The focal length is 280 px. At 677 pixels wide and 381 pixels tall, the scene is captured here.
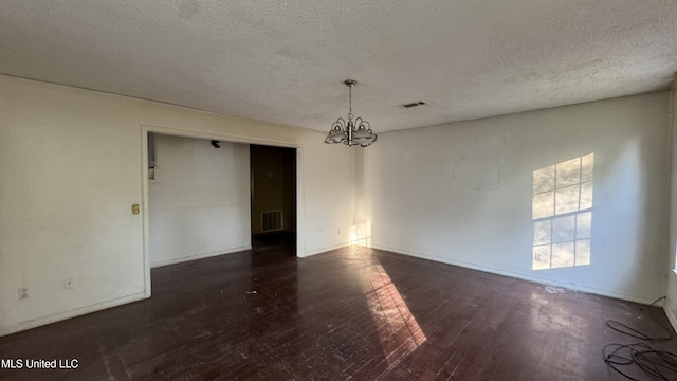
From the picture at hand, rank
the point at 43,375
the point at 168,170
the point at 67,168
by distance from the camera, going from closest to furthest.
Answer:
the point at 43,375 → the point at 67,168 → the point at 168,170

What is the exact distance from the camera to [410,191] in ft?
18.3

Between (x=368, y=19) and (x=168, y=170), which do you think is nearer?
(x=368, y=19)

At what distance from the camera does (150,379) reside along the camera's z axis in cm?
210

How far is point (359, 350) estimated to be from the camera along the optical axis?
96.9 inches

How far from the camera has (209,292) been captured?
3744mm

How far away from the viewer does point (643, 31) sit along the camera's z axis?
1934 mm

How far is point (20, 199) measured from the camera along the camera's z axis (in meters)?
2.79

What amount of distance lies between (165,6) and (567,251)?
5056mm

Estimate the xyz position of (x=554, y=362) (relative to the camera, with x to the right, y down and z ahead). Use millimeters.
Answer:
(1768, 1405, 2312)

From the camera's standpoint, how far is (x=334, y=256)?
549 centimetres

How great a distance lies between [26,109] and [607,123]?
651 centimetres

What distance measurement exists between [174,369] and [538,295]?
413cm

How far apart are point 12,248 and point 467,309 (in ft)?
15.6

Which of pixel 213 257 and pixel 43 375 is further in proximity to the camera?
pixel 213 257

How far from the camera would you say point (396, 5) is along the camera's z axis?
5.40ft

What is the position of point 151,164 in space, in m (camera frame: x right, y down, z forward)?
(-3.14, -0.44, 4.76)

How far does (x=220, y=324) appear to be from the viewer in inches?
115

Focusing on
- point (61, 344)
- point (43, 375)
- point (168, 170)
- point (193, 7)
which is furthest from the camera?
point (168, 170)

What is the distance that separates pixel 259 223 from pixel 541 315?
626 centimetres

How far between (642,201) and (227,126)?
5497 mm

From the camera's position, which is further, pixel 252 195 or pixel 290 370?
pixel 252 195

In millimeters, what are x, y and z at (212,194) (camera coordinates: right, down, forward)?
(-2468, 72, 5523)
